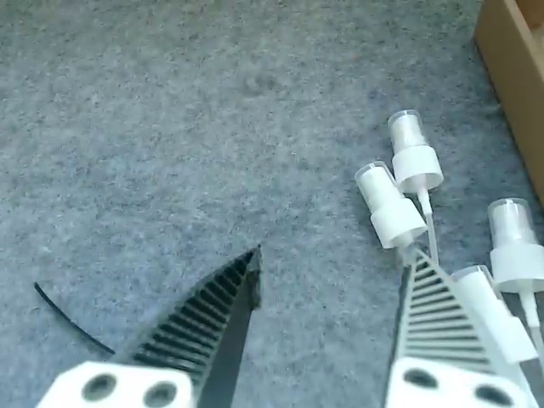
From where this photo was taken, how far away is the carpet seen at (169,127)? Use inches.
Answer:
9.8 in
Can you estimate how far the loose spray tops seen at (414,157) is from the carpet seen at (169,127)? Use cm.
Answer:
15.1 cm
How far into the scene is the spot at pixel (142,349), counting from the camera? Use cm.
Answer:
8.7 cm
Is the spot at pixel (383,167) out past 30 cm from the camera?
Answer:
no
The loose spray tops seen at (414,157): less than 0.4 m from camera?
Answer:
yes
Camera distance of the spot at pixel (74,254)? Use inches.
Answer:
8.6 in
